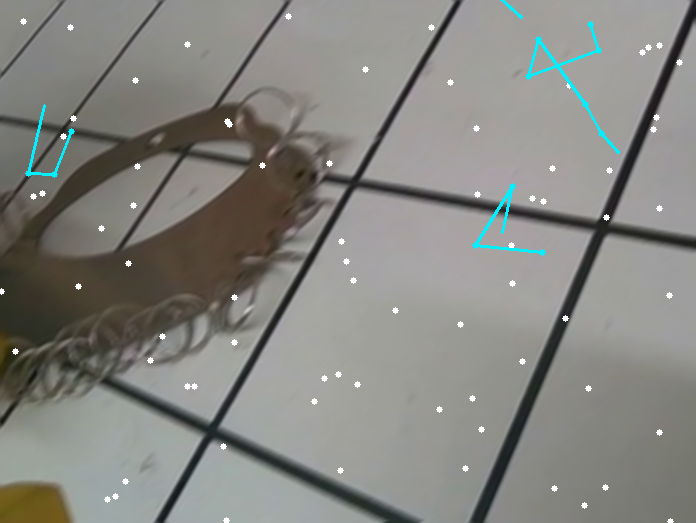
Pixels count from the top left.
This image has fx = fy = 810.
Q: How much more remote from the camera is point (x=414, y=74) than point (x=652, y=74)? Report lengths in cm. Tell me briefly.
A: About 6.0cm further away.
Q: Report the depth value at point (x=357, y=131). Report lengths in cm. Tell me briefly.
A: Roughly 31.4cm.
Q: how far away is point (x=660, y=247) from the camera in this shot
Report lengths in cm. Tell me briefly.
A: About 22.1cm.
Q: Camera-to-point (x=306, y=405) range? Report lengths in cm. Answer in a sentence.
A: The camera is 25.6cm from point (x=306, y=405).
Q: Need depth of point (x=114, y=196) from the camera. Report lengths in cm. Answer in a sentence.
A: Point (x=114, y=196) sits about 37.2cm away.
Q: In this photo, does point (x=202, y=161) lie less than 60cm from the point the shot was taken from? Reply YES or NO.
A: YES.
